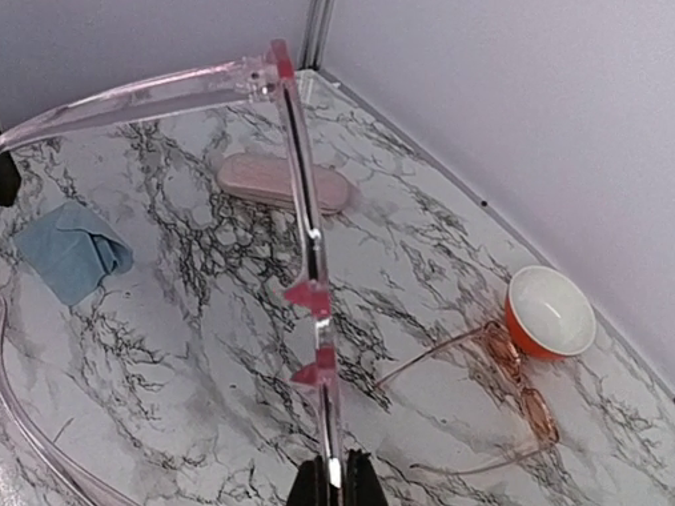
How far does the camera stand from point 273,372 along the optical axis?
41.3 cm

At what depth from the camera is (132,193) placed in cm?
51.8

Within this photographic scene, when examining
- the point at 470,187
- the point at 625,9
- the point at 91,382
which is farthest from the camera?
the point at 470,187

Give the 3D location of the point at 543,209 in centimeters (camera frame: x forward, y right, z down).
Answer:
(60.0, 29.0, -6.0)

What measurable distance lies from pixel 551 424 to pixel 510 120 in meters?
0.400

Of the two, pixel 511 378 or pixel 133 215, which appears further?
pixel 133 215

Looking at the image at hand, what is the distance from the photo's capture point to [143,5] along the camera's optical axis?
56.7 centimetres

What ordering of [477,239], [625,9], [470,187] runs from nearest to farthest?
[625,9] < [477,239] < [470,187]

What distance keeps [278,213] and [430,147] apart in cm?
30.6

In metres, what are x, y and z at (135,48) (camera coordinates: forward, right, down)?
(0.609, -0.309, -0.312)

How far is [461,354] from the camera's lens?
46.8 cm

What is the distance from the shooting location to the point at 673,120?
41.5 centimetres

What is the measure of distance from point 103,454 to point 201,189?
1.093ft

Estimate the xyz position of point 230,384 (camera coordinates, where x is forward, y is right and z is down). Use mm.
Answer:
(395, -95, 118)

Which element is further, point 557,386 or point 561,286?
point 561,286

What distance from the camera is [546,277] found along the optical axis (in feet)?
1.641

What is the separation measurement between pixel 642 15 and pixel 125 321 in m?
0.643

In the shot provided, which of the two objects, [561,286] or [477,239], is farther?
[477,239]

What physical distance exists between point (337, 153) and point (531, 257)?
31.0 centimetres

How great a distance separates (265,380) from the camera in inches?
15.94

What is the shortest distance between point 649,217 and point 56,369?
673mm

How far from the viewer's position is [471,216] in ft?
2.040

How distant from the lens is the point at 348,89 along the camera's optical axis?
796mm
